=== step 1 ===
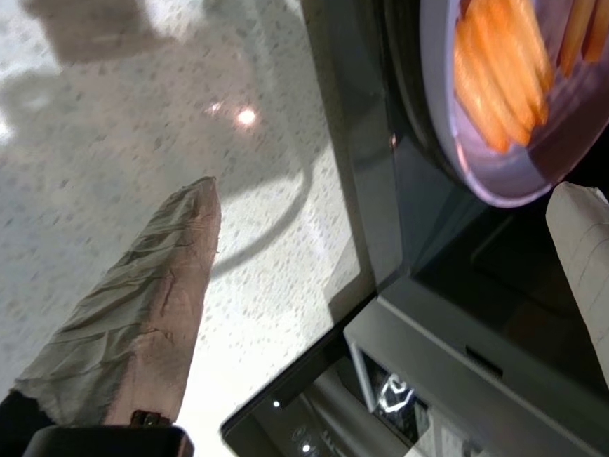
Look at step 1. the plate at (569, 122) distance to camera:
212 millimeters.
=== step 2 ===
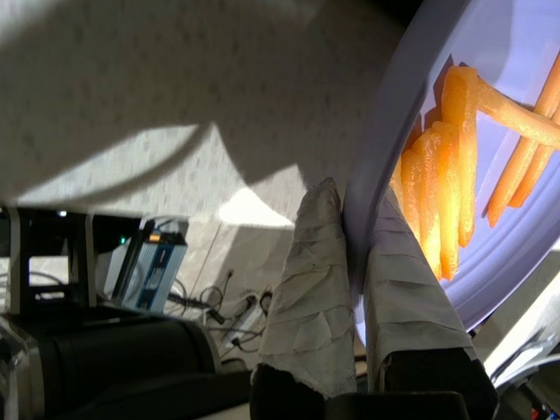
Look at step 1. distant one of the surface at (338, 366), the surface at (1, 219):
The surface at (338, 366).
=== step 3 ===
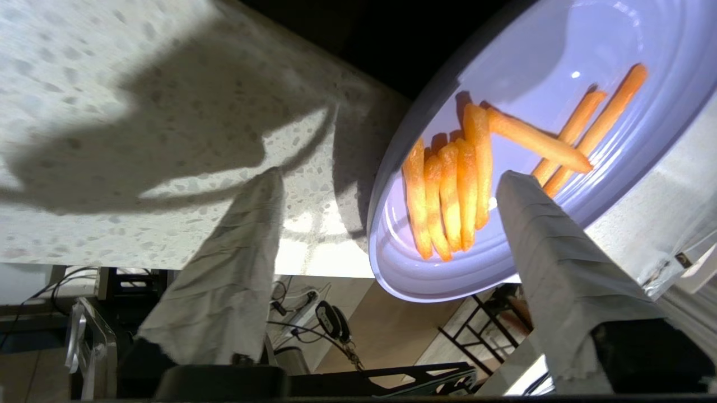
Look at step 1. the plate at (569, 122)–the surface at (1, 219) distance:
243 millimeters.
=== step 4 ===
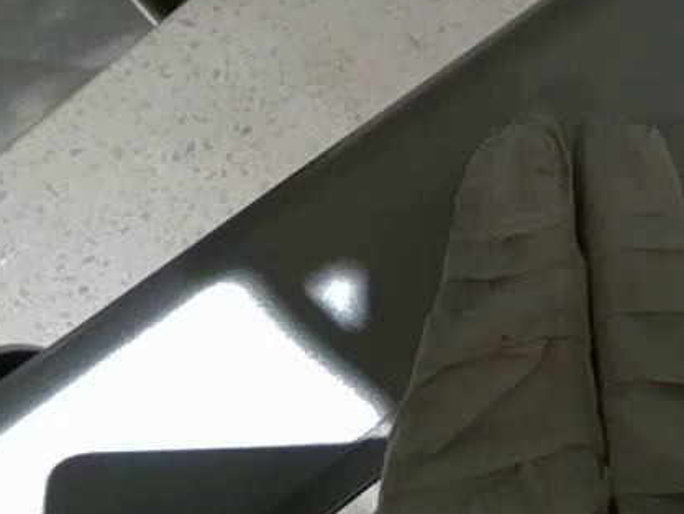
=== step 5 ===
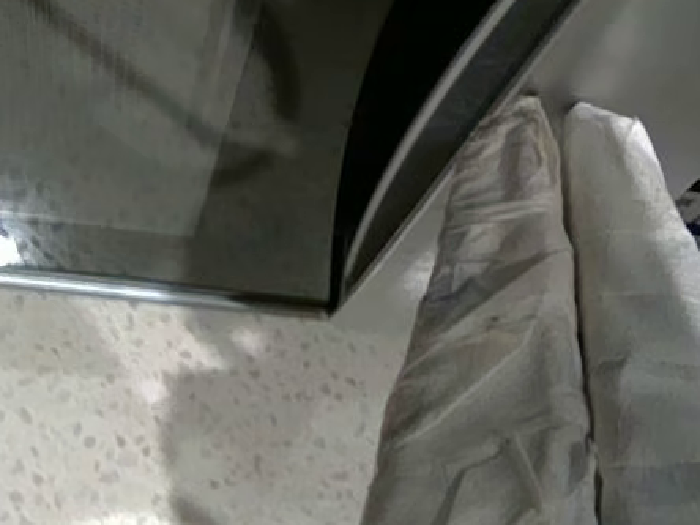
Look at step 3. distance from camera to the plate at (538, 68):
164 millimeters.
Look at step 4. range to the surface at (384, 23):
421 millimeters.
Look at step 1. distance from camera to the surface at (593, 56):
203 millimeters.
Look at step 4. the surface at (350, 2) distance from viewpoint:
423 millimeters.
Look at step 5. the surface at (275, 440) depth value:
296 millimeters.
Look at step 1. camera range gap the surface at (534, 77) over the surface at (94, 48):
29 millimeters.
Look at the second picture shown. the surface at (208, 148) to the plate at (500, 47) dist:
115 millimeters.
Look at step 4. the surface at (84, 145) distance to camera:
423 millimeters.
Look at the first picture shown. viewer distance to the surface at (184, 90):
183 millimeters.
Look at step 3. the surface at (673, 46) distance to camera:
182 millimeters.
